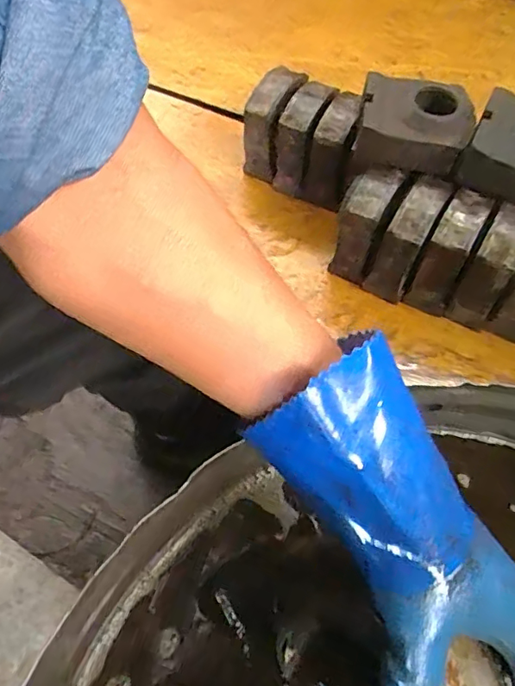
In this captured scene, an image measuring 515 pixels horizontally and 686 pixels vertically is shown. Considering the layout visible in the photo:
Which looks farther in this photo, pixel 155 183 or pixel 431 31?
pixel 431 31

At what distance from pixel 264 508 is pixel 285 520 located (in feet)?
0.07

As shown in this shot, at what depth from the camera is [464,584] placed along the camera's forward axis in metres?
0.25

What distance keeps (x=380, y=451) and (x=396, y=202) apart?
0.71m

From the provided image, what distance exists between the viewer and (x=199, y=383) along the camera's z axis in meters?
0.27

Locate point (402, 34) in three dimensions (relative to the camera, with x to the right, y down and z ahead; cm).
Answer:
(40.3, -85.7, 148.8)

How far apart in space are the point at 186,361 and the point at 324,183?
86.1 centimetres

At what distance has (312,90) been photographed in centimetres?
103.4

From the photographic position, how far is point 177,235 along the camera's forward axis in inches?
9.18

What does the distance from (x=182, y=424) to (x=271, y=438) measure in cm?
18.1

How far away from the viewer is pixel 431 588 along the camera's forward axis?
0.791 feet

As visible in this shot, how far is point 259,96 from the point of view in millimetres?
1043

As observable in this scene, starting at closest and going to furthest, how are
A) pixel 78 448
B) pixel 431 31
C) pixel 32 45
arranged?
pixel 32 45, pixel 78 448, pixel 431 31

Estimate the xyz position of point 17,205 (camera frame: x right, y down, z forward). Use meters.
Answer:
(-0.096, -0.055, 0.209)

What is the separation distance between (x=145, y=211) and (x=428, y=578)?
0.21 m

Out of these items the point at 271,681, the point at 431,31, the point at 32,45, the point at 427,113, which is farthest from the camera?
the point at 431,31

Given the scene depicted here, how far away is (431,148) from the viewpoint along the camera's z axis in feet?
2.81

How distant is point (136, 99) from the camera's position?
0.21m

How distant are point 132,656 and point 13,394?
8.32 inches

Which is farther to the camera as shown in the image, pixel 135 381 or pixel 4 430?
pixel 4 430

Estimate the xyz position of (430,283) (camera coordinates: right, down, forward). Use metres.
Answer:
(0.301, -0.104, 0.916)

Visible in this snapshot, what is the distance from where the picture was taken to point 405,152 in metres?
0.88
